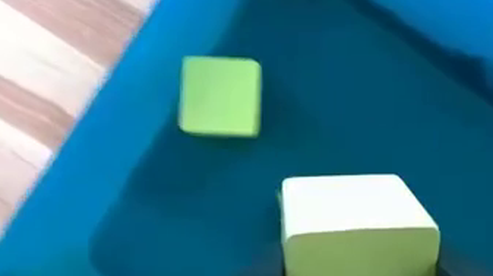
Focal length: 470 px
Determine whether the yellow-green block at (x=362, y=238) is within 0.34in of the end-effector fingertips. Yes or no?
no

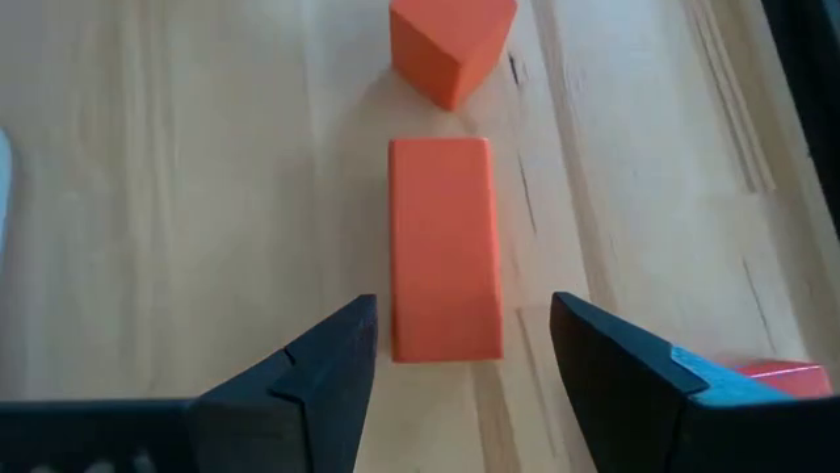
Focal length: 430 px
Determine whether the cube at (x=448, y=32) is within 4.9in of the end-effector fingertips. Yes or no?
yes

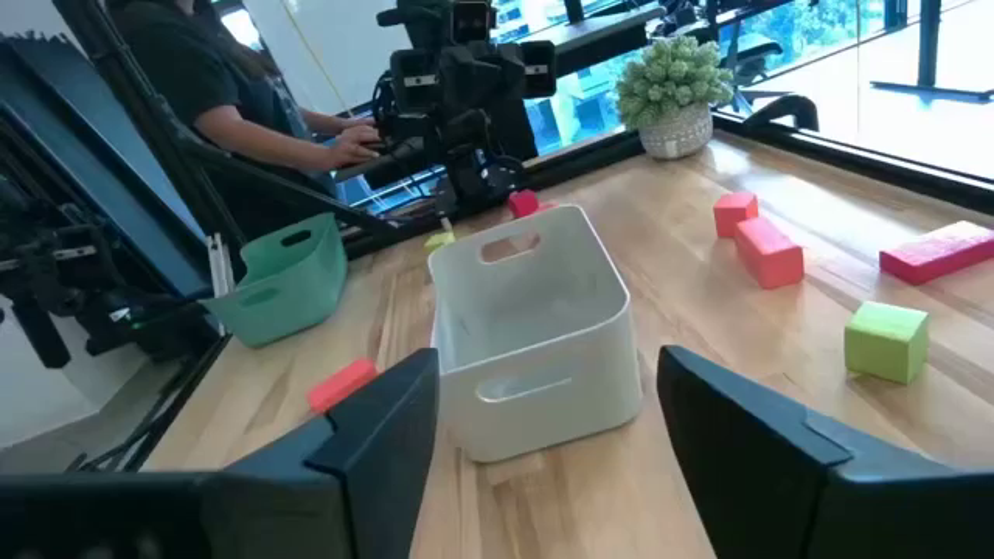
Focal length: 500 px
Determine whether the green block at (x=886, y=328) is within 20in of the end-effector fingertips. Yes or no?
yes

